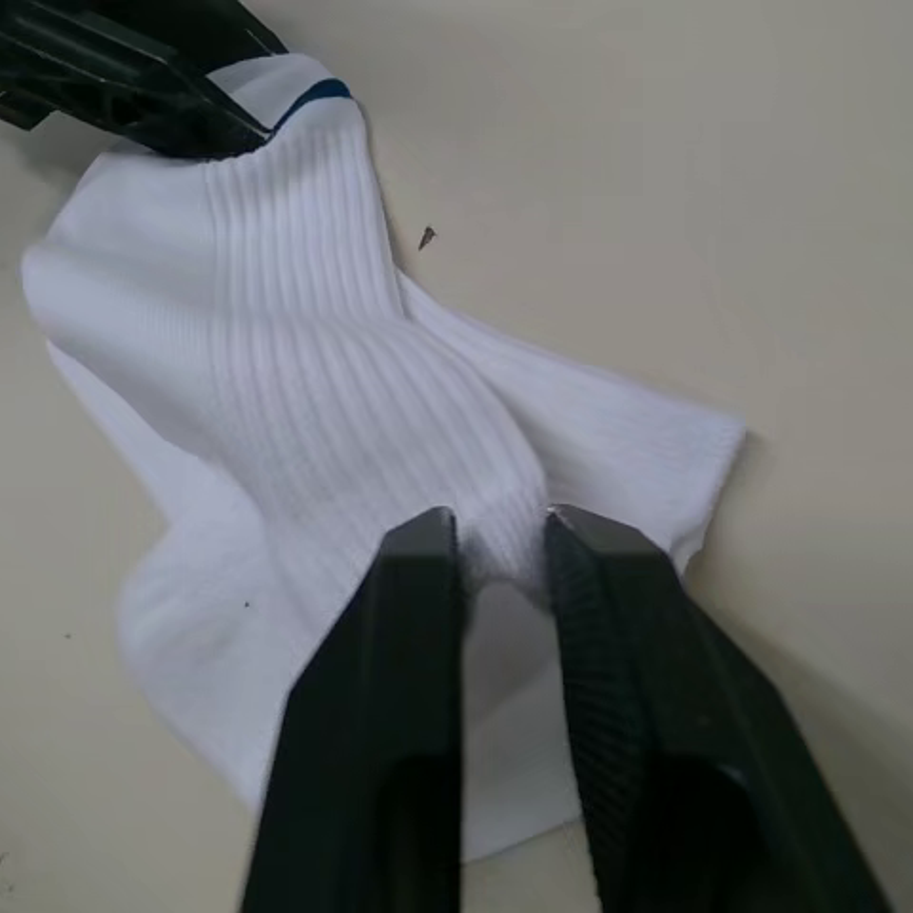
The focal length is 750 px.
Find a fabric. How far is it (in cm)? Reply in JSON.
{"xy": [295, 400], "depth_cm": 13.6}
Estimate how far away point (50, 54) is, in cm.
18.2
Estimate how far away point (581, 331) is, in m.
0.158
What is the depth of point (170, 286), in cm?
17.9
